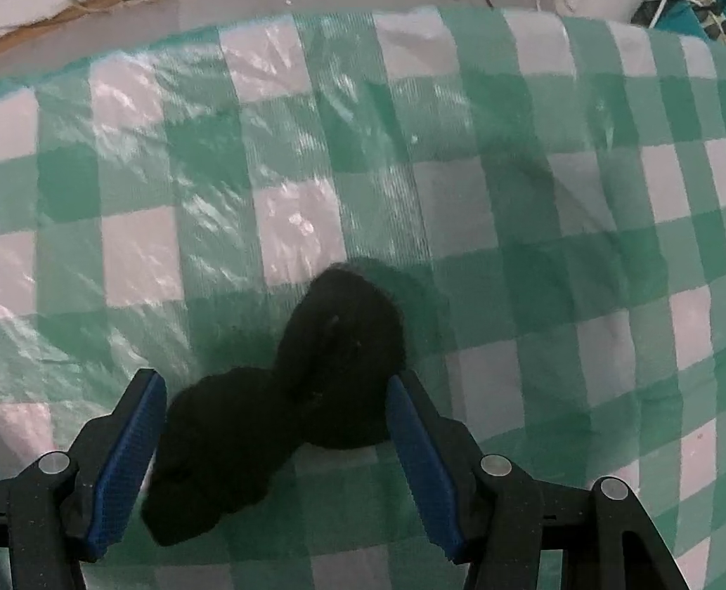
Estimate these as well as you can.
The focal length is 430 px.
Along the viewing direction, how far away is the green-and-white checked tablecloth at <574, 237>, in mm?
It's roughly 165 millimeters from the lens.

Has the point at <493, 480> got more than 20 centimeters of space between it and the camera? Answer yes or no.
No.

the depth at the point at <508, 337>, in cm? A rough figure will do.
16 centimeters from the camera.

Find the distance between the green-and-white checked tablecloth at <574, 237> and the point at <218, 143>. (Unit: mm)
Around 147 millimeters, point to point.

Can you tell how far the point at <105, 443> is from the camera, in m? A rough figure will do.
Its depth is about 0.08 meters.

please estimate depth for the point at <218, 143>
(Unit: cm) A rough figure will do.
I'd estimate 15 centimeters.

